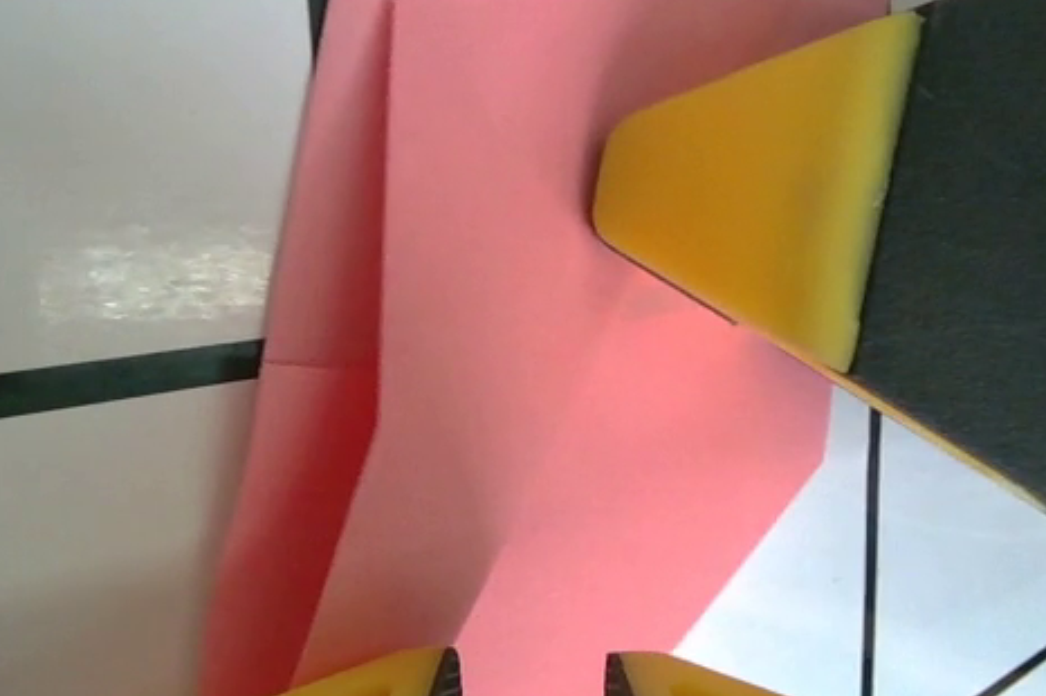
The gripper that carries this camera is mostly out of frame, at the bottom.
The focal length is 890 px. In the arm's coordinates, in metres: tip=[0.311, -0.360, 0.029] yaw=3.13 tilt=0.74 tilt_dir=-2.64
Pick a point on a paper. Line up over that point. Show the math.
Paper: pixel (546, 382)
Spot straight below the gripper: (440, 633)
Error right in the picture: about 0.016 m
Error up in the picture: about 0.029 m
Picture right, in the arm's axes = (cos(yaw), sin(yaw)) = (cos(3.13), sin(3.13)) = (-1.000, 0.012)
Picture up, in the arm's axes = (-sin(yaw), cos(yaw)) = (-0.012, -1.000)
Move = error right * picture right + error up * picture up = 0.016 * (-1.000, 0.012) + 0.029 * (-0.012, -1.000) = (-0.016, -0.029) m
Goal = tip + move = (0.311, -0.360) + (-0.016, -0.029) = (0.295, -0.389) m
Distance to move = sqrt((-0.016)^2 + (-0.029)^2) = 0.033 m
Lined up before moving (within 0.02 m)? 0.033 >= 0.02, so no
